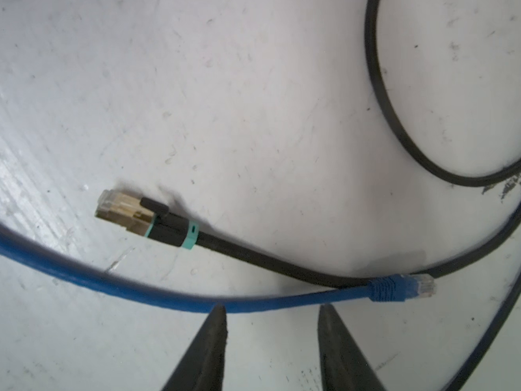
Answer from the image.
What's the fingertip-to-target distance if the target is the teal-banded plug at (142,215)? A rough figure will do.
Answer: Roughly 7 cm.
